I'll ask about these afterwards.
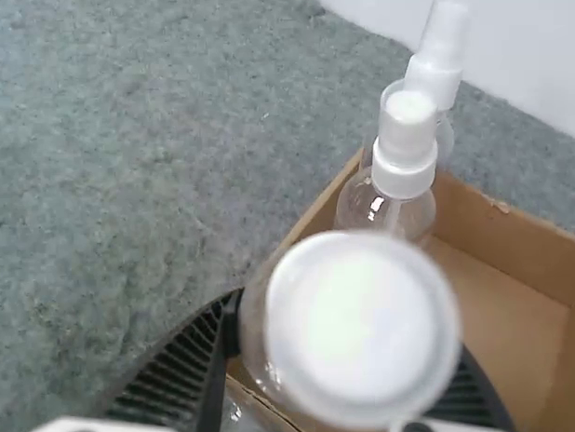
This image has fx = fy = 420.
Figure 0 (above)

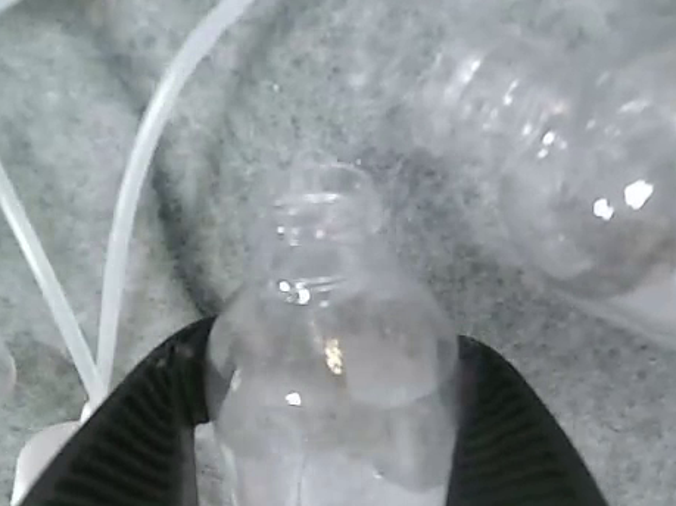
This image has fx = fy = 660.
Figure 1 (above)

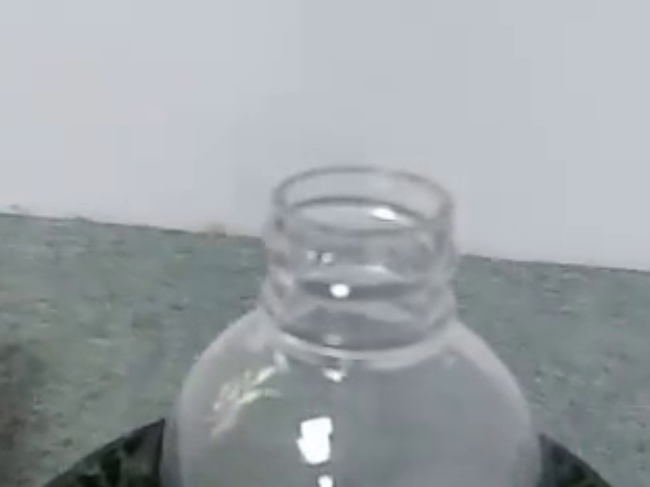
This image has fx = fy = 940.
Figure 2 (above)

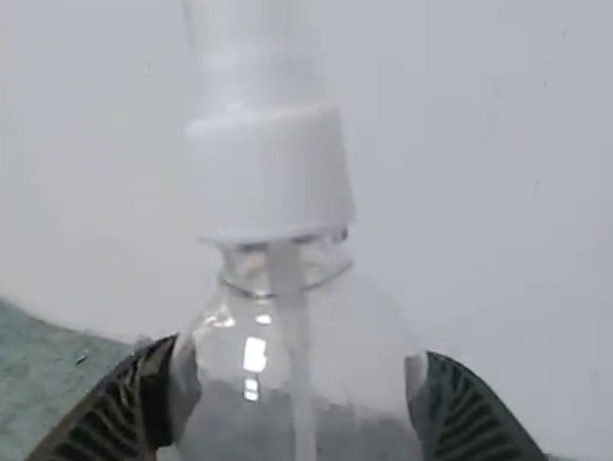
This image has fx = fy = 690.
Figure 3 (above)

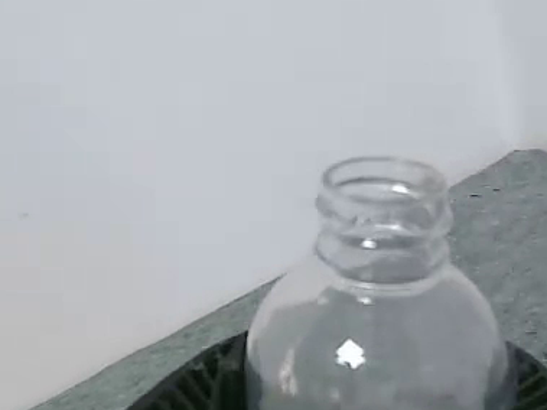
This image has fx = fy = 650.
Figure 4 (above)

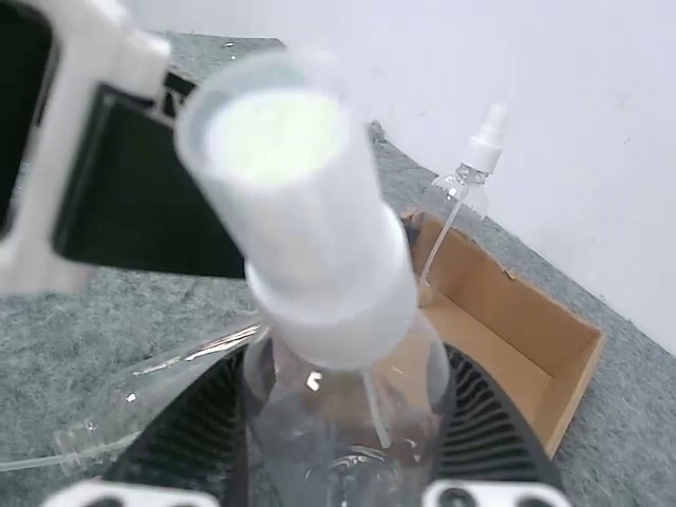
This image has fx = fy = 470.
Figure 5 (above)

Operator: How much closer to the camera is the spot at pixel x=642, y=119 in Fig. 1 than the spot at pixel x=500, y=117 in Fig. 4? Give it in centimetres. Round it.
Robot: 48 centimetres
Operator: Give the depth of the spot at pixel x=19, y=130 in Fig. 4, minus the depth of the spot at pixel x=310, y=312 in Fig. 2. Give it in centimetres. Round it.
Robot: 33 centimetres
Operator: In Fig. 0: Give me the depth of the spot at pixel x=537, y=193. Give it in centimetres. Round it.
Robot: 29 centimetres
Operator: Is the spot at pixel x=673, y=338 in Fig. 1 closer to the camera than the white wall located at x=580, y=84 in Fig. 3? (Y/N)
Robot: Y
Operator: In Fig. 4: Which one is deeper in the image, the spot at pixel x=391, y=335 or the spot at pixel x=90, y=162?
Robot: The spot at pixel x=90, y=162
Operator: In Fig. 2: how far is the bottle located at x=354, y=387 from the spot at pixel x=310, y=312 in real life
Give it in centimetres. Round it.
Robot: 1 centimetre
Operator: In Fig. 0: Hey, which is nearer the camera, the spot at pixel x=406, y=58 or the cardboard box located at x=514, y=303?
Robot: The cardboard box located at x=514, y=303
